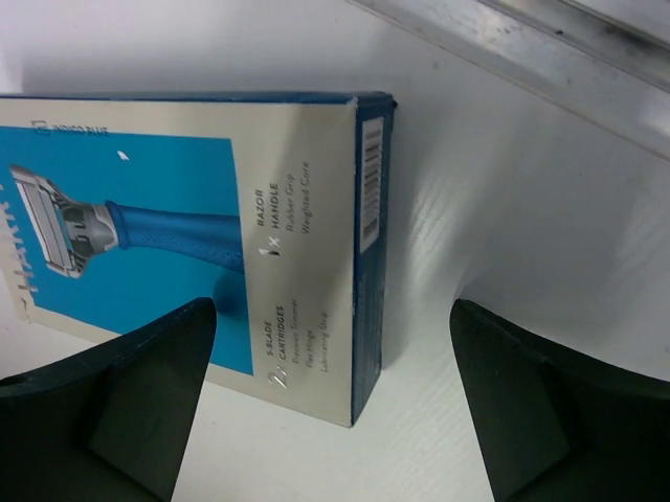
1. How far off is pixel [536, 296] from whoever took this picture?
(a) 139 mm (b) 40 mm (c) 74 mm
a
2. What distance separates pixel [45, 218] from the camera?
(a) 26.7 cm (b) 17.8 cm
b
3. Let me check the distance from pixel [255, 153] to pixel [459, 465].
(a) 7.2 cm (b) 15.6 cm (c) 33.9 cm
b
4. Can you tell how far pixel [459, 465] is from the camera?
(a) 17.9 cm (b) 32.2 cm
a
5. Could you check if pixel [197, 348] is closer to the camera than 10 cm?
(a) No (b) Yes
a
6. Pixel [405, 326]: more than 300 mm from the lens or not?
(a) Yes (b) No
b
